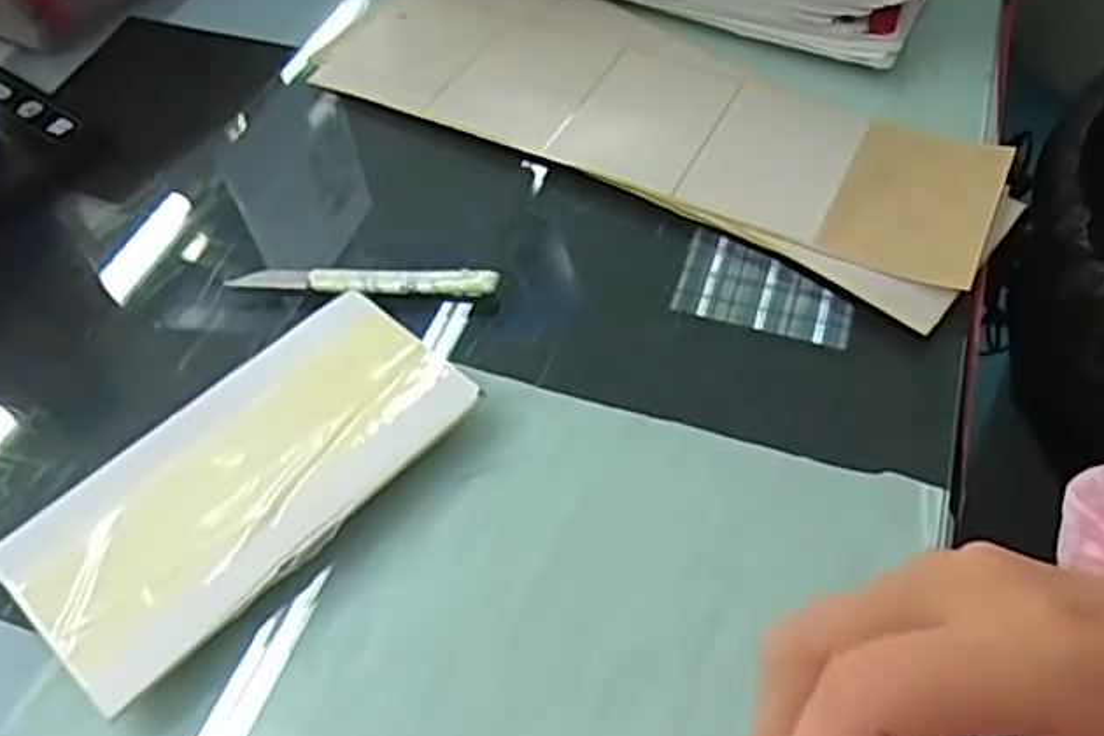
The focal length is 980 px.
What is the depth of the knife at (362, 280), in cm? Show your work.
Edges: (224, 284), (498, 282)
Actual size across the line of sight: about 11.7 cm
Size in pixels = sqrt((498 - 224)^2 + (284 - 282)^2) = 274 px
Distance from the camera = focal length * actual size / size in pixels = 980 * 11.7 / 274 = 41.8 cm
